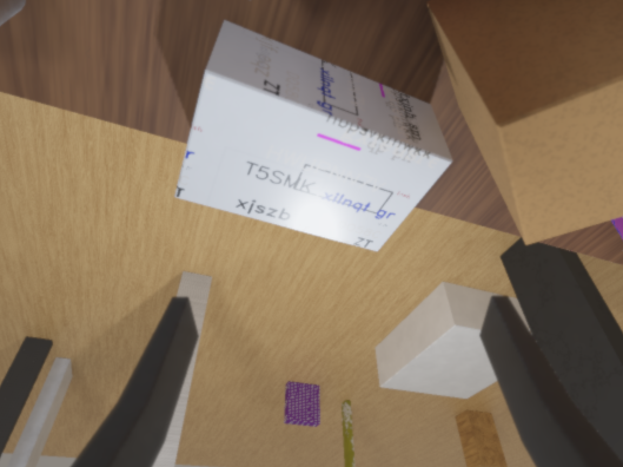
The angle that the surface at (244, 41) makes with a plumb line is 0°.
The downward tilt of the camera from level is 41°.
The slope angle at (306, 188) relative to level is 0°.
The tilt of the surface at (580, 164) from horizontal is 0°.
